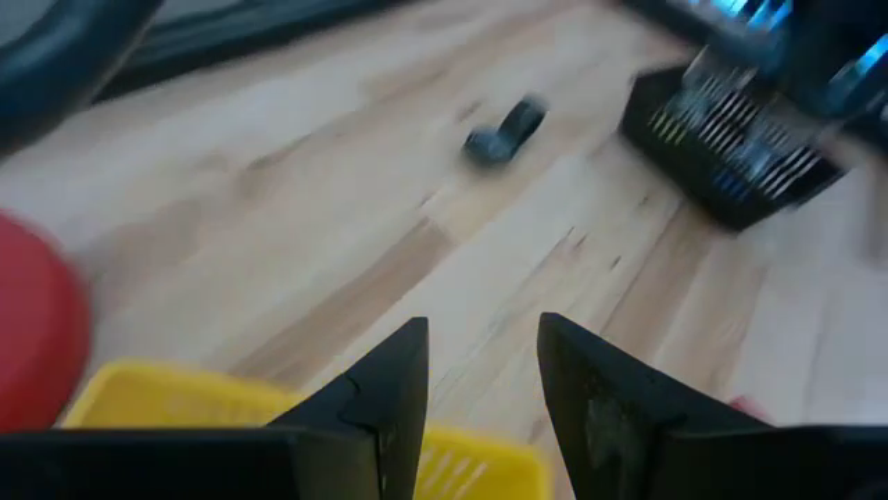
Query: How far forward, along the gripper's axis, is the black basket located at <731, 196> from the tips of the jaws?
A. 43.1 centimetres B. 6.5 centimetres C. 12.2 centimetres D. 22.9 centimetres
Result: D.
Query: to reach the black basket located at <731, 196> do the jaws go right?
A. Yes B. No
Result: A.
